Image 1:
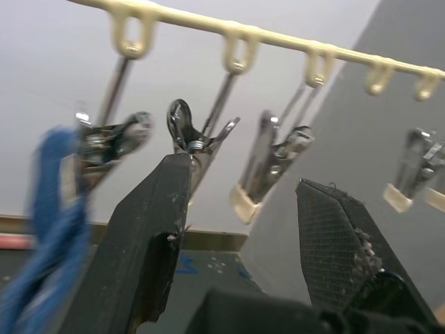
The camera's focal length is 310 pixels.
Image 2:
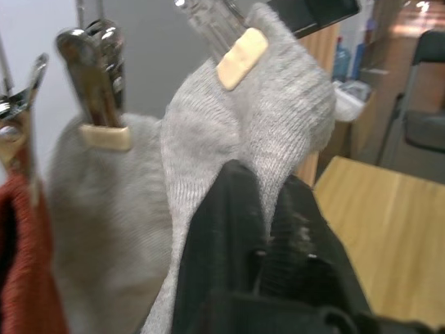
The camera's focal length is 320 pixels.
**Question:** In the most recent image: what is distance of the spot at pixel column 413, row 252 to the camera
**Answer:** 0.342 m

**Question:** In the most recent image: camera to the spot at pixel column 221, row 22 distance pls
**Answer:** 0.123 m

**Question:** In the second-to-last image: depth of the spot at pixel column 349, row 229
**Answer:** 0.073 m

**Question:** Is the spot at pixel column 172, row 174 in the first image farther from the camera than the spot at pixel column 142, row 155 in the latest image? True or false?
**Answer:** false

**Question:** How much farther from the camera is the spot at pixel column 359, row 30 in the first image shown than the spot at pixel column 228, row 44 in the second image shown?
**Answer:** 0.759 m

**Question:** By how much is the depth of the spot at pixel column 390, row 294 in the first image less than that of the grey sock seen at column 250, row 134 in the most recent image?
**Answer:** 0.027 m

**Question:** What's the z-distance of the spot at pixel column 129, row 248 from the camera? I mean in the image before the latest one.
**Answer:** 0.060 m

